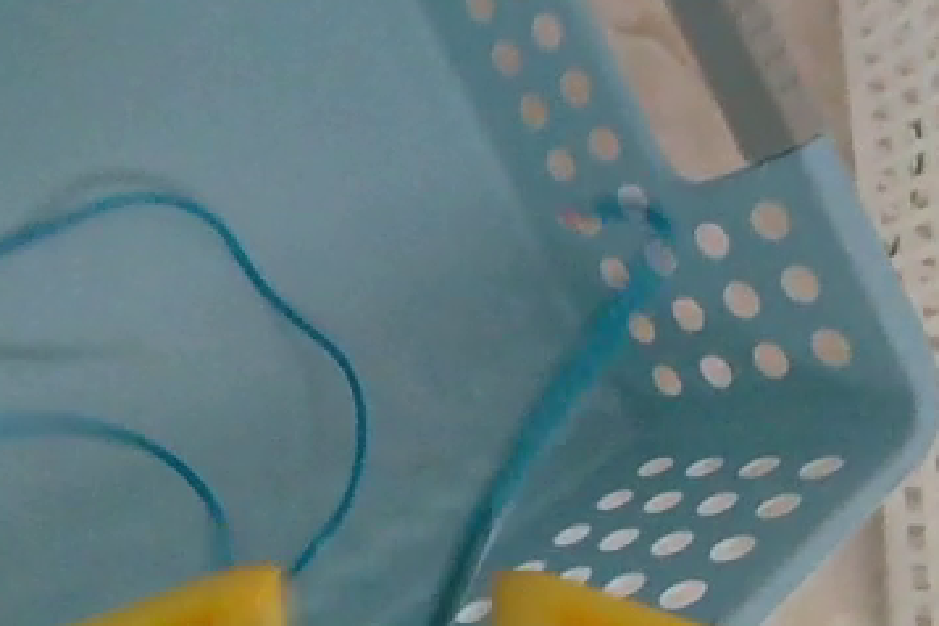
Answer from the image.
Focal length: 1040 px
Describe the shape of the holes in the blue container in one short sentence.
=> The holes look round to oval.
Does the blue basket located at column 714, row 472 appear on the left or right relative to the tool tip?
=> Right.
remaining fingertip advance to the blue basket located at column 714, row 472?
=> 11.1 centimeters.
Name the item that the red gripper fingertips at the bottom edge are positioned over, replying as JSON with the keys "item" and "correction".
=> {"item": "blue container with holes", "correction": "The gripper fingertips are yellow, not red."}
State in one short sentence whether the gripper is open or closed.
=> The gripper is open.
